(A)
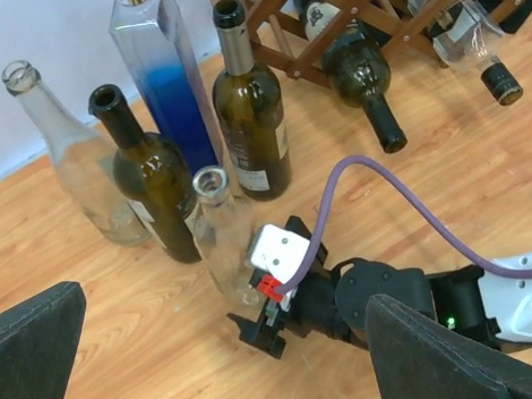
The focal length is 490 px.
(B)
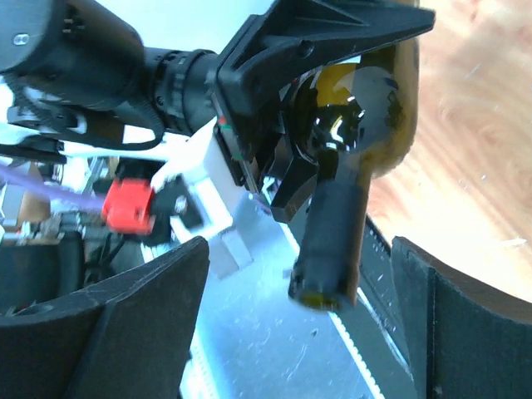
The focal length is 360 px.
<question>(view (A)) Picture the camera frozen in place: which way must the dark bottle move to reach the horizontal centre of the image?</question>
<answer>Right</answer>
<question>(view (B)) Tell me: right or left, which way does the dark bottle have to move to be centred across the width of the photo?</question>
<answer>Left</answer>
